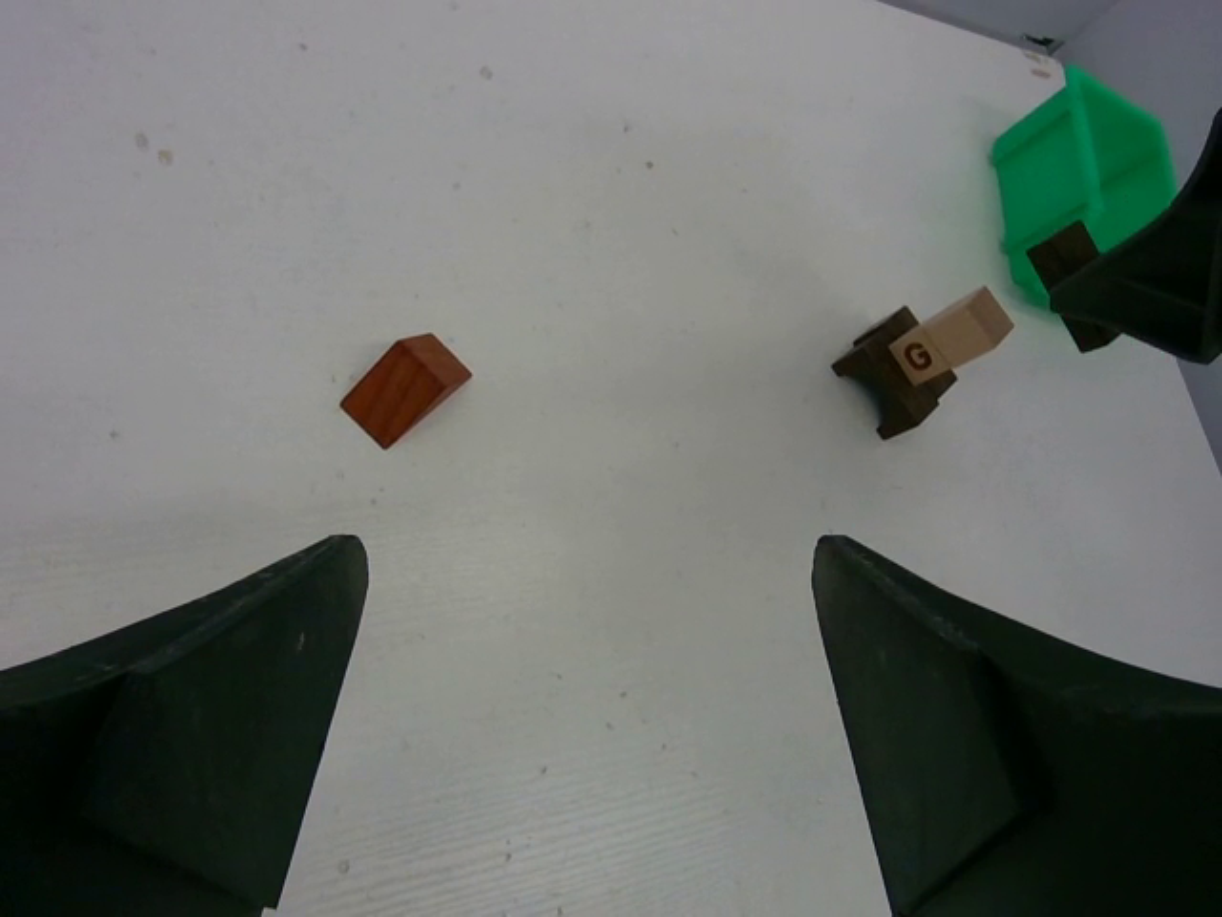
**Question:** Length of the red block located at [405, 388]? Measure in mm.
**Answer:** Maybe 57 mm.

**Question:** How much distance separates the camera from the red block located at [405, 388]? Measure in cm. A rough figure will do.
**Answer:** That's 34 cm.

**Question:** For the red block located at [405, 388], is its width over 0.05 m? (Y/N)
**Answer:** N

